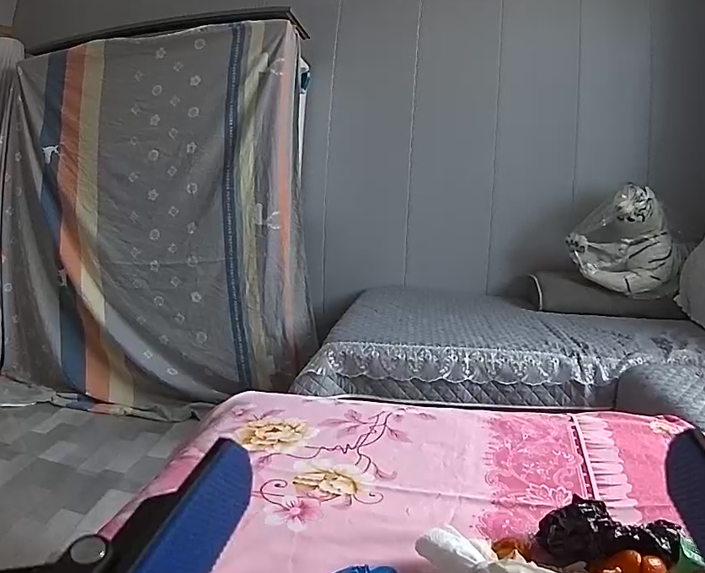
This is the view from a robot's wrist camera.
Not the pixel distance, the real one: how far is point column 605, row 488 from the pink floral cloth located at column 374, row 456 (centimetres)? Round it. about 29cm
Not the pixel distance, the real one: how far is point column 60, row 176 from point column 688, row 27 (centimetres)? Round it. about 323cm
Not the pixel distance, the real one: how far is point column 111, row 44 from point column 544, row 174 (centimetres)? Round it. about 214cm
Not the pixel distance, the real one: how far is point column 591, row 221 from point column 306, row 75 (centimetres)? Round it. about 146cm
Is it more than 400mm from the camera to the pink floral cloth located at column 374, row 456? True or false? true
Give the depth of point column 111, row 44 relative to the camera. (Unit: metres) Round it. about 1.99m
